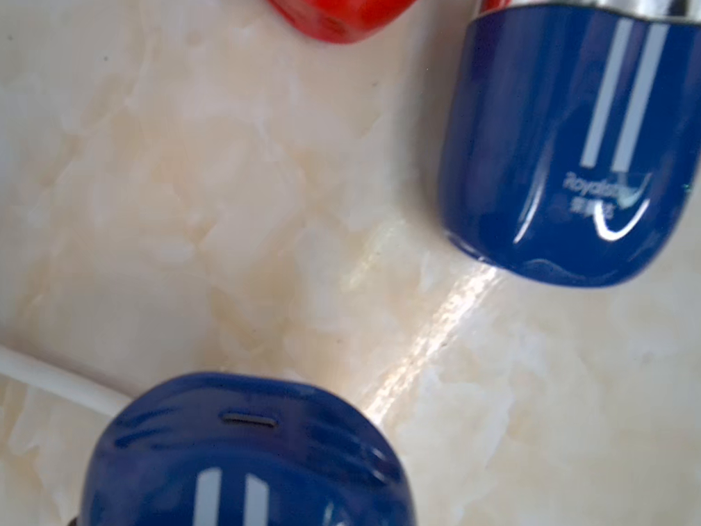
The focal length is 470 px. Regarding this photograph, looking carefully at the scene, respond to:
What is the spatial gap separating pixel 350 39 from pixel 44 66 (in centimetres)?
8.6

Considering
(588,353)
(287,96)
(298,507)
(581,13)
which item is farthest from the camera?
(588,353)

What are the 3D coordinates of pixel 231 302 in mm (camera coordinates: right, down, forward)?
(-37, 11, 137)

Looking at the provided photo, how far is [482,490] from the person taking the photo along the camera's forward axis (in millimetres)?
159

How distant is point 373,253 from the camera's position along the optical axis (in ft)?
0.47

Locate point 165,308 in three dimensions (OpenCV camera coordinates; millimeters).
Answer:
(-57, 13, 134)

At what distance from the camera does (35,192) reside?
0.12m

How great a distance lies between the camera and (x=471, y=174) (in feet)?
0.40

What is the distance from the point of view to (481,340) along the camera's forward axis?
0.15 m

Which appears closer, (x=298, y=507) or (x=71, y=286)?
(x=298, y=507)

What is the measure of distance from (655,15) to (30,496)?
8.01 inches

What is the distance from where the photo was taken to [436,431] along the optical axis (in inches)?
6.05

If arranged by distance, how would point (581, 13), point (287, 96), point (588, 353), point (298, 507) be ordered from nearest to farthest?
point (298, 507)
point (581, 13)
point (287, 96)
point (588, 353)

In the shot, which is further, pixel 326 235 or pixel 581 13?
pixel 326 235

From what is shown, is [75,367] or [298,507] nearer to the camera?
[298,507]

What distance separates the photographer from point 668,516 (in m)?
0.17

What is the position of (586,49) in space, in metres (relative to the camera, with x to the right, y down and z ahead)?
(0.047, -0.042, 0.113)

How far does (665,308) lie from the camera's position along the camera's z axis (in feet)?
0.53

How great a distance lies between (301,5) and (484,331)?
0.327 ft

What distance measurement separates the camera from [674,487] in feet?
0.56

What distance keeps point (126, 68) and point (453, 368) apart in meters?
0.13

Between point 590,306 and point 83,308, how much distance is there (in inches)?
5.99

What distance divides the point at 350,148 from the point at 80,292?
0.296ft
